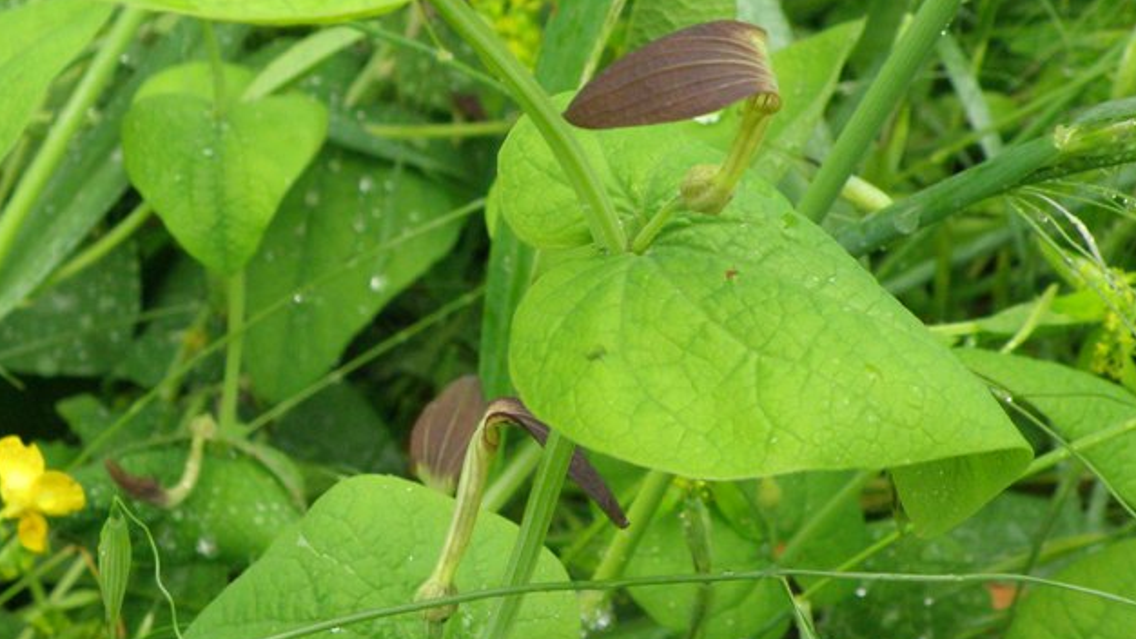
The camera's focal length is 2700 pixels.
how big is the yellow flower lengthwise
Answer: 1.3 cm
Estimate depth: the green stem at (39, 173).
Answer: 34.4 cm
